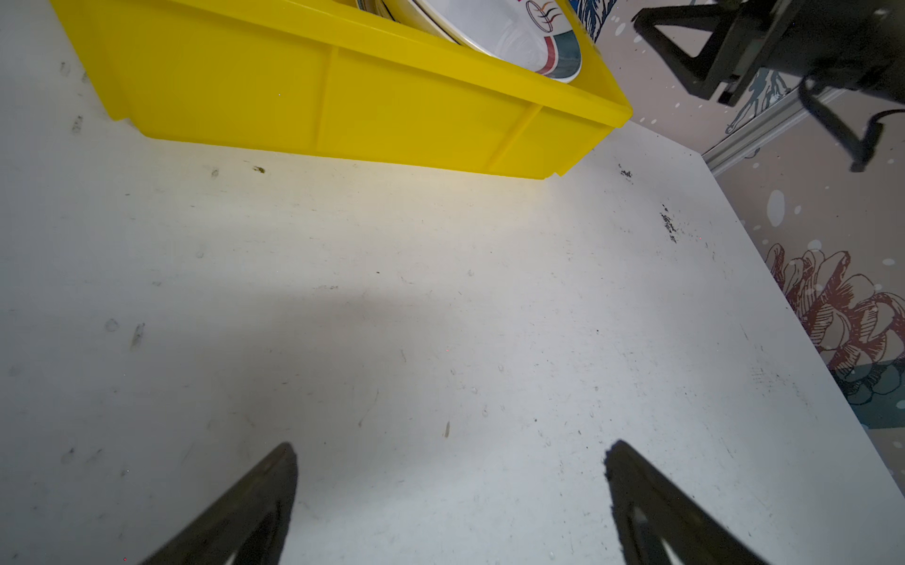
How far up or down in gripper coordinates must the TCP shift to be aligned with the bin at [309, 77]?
Up by 3.9 in
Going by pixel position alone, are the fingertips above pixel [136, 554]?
Yes
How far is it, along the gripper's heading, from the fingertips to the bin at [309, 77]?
5.4 in
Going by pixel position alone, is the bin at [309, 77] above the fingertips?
Yes
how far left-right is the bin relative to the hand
Left by 2.9 in
